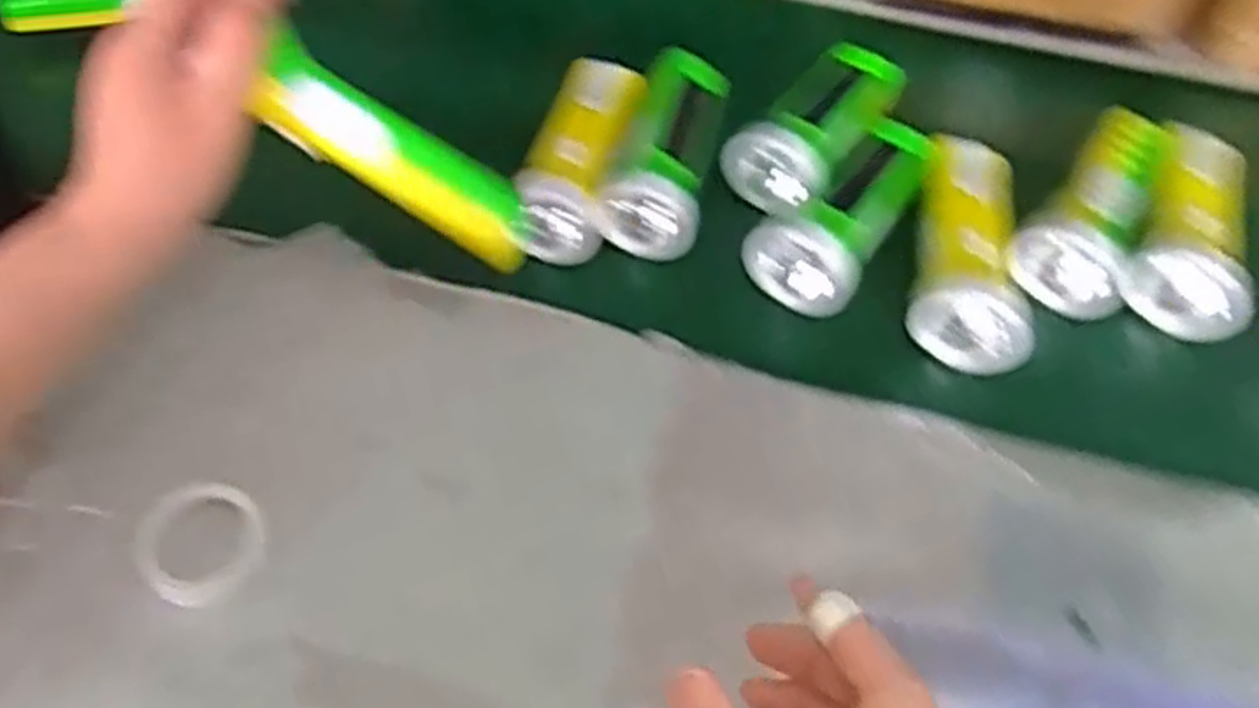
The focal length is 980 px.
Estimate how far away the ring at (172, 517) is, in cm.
44.6
